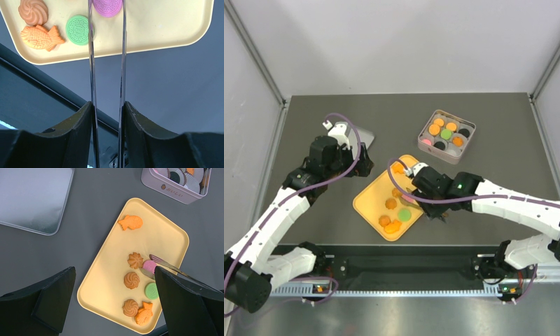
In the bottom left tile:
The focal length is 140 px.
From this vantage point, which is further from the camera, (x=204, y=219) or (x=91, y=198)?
(x=204, y=219)

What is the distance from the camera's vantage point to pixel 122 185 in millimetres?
364

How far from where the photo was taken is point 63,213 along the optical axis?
0.316 metres

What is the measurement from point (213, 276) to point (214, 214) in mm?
205

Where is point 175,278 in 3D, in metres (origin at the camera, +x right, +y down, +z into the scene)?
(0.048, 0.020, 0.105)

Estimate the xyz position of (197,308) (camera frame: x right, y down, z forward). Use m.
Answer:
(0.044, 0.029, 0.071)

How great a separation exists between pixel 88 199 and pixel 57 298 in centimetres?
28.3

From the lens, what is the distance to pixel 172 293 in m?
0.102

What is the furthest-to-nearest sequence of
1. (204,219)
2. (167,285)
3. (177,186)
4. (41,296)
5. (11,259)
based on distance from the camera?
(204,219) → (177,186) → (11,259) → (167,285) → (41,296)

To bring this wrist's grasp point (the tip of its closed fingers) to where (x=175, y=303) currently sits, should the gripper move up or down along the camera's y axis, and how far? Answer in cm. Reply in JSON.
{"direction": "down", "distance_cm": 1.8}

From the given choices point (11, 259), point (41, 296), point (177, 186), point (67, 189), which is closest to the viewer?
point (41, 296)

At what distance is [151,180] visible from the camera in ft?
1.179

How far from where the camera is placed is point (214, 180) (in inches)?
18.24

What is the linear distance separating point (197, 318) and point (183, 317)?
1.7 cm

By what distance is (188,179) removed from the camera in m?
0.398

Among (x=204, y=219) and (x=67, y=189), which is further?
(x=204, y=219)

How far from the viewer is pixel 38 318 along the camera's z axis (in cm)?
7.9

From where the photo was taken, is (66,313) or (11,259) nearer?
(66,313)

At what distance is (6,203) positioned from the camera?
283 mm

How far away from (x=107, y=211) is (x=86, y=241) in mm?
94

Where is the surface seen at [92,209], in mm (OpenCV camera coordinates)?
(-51, -105, 336)

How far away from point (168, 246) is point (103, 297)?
22.7cm

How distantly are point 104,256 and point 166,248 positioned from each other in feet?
0.601

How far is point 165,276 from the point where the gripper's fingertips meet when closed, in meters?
0.055

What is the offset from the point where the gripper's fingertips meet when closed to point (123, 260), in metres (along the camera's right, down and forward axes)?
(0.023, 0.002, 0.198)

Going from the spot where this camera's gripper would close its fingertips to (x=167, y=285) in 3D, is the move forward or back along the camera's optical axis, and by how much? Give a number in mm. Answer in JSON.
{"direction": "back", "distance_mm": 38}

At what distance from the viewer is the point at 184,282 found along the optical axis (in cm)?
9.6
